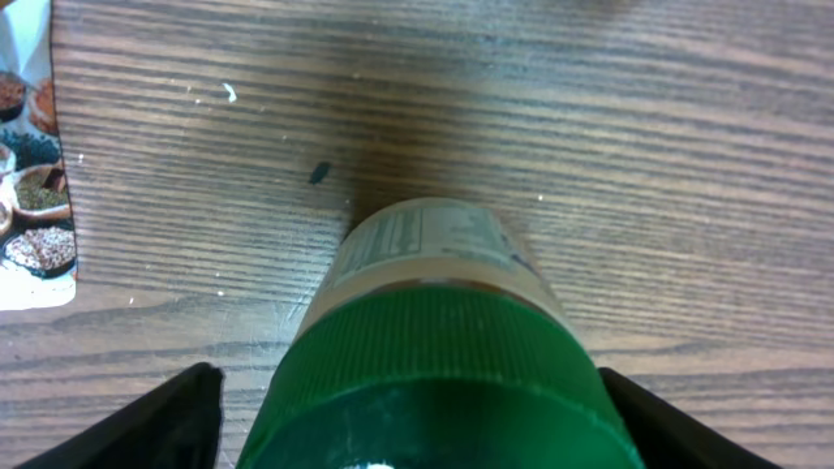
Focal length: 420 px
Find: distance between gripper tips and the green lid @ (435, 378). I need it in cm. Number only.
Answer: 4.0
